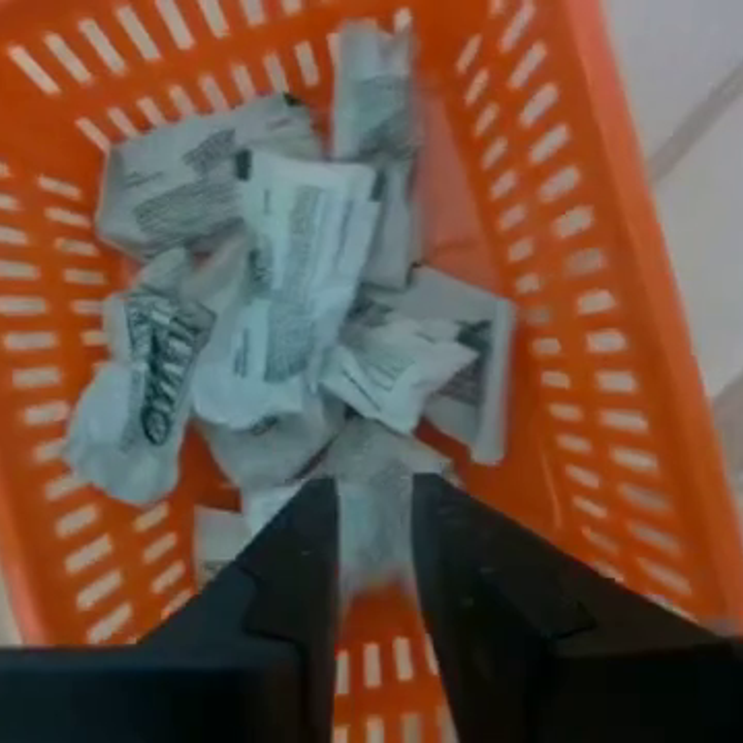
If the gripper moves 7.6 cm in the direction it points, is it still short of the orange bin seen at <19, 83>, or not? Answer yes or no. no
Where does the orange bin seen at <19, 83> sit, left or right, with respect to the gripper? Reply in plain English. Compared with the jaws, the orange bin seen at <19, 83> is off to the left.
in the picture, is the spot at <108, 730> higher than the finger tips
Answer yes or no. No.
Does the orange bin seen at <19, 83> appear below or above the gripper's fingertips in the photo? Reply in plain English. The orange bin seen at <19, 83> appears above the gripper's fingertips in the photo.
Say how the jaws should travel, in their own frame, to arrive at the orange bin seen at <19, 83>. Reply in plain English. Measured from the fingertips in the gripper's own frame, the orange bin seen at <19, 83> lies 6.5 cm left, 6.5 cm up and 4.0 cm forward.
